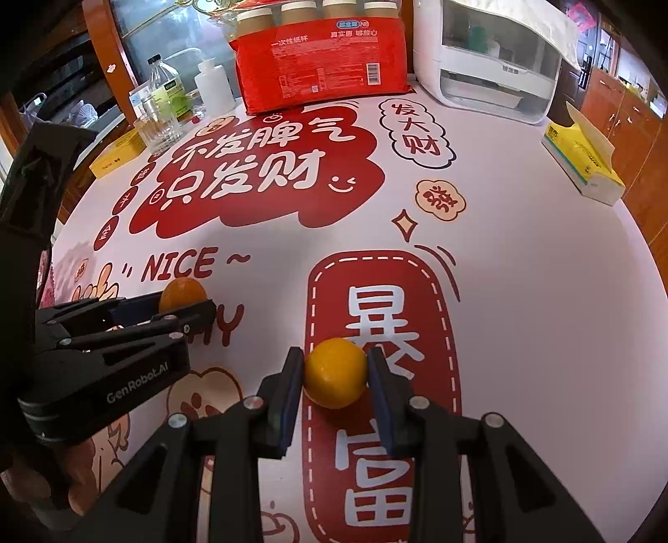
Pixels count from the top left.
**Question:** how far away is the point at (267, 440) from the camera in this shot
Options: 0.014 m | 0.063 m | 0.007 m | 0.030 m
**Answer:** 0.063 m

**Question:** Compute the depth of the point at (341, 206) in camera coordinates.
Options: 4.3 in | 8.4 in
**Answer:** 8.4 in

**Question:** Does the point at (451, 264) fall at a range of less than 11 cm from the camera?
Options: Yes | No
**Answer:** No

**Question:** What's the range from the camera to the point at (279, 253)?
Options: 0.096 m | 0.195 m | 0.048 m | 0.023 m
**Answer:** 0.195 m

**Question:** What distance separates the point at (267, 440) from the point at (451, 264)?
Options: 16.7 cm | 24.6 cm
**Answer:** 16.7 cm

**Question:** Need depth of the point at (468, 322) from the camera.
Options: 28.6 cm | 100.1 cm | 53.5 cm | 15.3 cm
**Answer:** 15.3 cm

